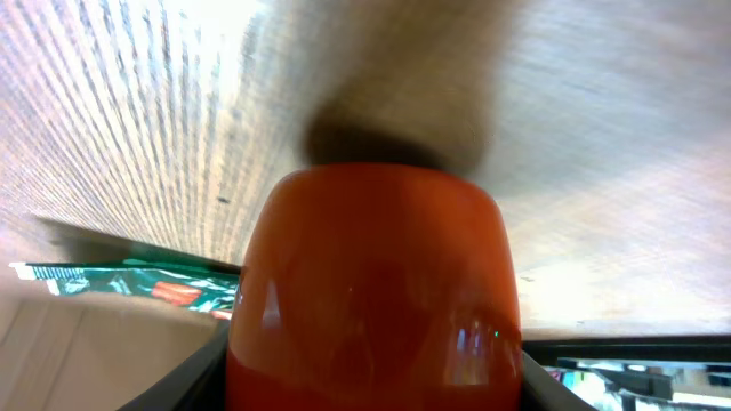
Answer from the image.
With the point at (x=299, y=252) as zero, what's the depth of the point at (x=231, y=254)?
12.8cm
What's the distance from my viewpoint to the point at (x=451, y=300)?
6.5cm
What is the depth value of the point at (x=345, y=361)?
6.0cm
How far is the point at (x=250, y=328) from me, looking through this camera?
6.8cm
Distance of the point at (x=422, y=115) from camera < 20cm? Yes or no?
yes
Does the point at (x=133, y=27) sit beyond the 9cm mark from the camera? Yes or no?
no
